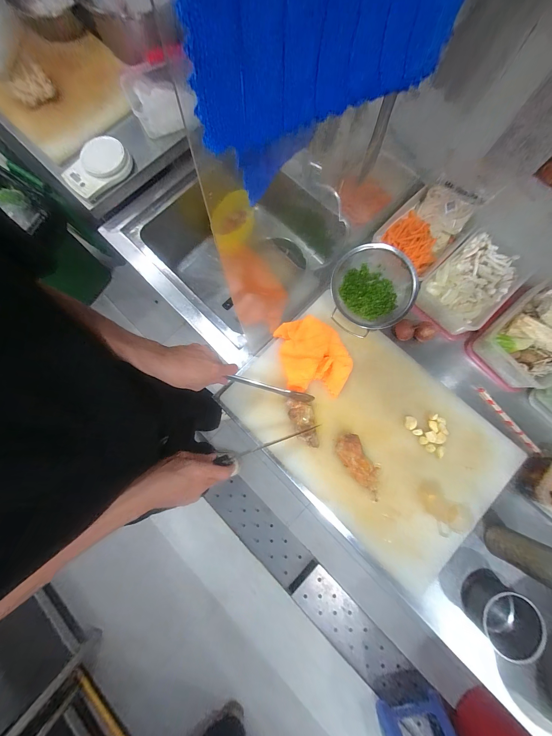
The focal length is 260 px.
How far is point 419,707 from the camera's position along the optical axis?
1.123 meters

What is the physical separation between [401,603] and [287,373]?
52.36 inches

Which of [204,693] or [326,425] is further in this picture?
[204,693]

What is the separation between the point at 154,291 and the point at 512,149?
5.185ft

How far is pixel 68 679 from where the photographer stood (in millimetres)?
1110

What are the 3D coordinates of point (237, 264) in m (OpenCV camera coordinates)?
(-0.151, -0.411, 1.053)

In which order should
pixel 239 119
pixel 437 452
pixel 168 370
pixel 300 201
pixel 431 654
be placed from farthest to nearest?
pixel 431 654 → pixel 300 201 → pixel 239 119 → pixel 437 452 → pixel 168 370

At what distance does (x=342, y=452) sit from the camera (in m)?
0.590

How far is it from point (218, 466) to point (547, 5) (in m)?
0.891

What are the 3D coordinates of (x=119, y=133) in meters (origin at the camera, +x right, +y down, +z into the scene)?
(-0.463, -0.694, 0.784)

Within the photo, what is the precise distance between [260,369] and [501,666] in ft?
2.567

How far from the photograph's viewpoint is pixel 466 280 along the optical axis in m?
0.658

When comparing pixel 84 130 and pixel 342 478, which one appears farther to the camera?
pixel 84 130

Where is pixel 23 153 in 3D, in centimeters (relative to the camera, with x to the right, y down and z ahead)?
(-106.0, -90.1, 111.2)

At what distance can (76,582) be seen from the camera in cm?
127.1

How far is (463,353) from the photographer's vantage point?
0.685 metres

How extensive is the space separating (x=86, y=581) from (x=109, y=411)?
1.409 metres

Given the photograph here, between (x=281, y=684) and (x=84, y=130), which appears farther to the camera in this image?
(x=281, y=684)

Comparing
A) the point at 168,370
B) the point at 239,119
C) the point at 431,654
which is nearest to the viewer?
the point at 168,370

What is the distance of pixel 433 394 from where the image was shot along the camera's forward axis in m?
0.617

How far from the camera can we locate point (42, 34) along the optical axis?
828 mm

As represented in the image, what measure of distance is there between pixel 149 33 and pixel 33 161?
779 millimetres

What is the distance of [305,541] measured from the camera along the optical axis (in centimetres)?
130.3
